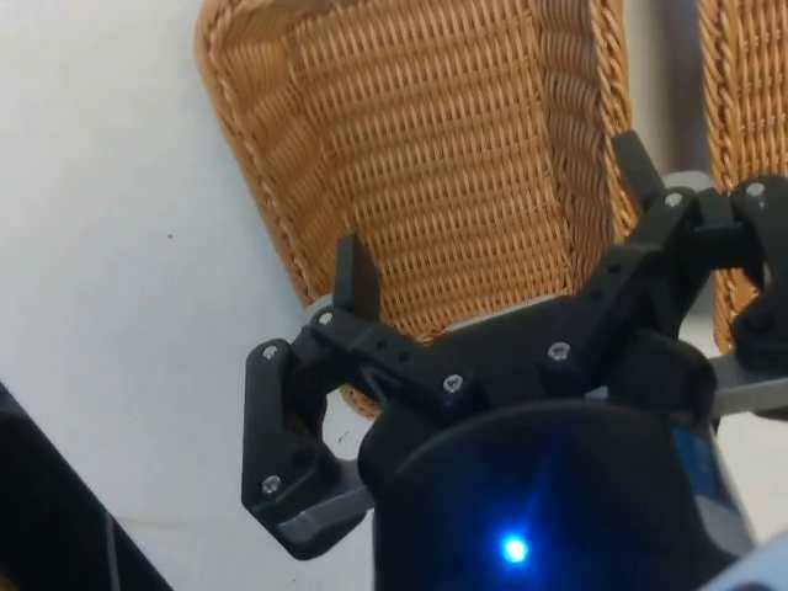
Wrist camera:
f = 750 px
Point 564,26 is 2.4 centimeters above the table.
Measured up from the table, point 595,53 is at 5.4 centimeters.
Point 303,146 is 1.9 centimeters above the table.
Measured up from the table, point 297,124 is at 1.7 centimeters.
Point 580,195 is 2.3 centimeters above the table.
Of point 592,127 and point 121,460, point 121,460 is lower.
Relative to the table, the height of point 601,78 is 5.8 centimeters.
